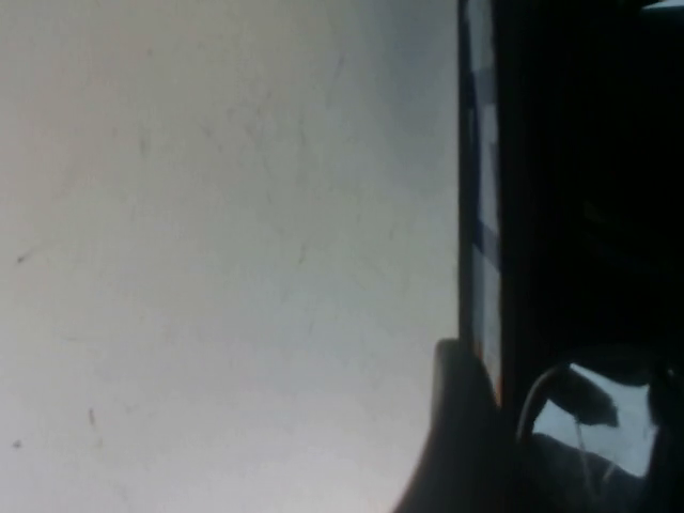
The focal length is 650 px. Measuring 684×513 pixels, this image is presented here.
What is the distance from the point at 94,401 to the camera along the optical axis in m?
0.183

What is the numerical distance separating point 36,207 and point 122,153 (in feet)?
0.090

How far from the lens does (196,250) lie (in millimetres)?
172

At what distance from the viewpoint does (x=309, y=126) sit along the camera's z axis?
16.4cm

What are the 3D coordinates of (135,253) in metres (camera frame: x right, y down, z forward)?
(-0.054, -0.004, 0.172)

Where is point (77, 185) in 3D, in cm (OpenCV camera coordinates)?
(-6.8, -2.2, 16.9)

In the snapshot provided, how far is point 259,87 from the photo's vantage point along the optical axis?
162mm

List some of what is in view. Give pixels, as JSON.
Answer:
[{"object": "glasses", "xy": [571, 400]}]

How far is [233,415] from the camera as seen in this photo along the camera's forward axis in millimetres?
183

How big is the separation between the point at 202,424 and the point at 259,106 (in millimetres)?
89

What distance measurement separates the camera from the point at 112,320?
177 millimetres

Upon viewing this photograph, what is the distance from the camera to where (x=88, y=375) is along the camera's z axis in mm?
181

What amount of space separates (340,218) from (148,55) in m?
0.062

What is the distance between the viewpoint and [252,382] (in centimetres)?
18.0

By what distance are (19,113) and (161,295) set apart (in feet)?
0.190
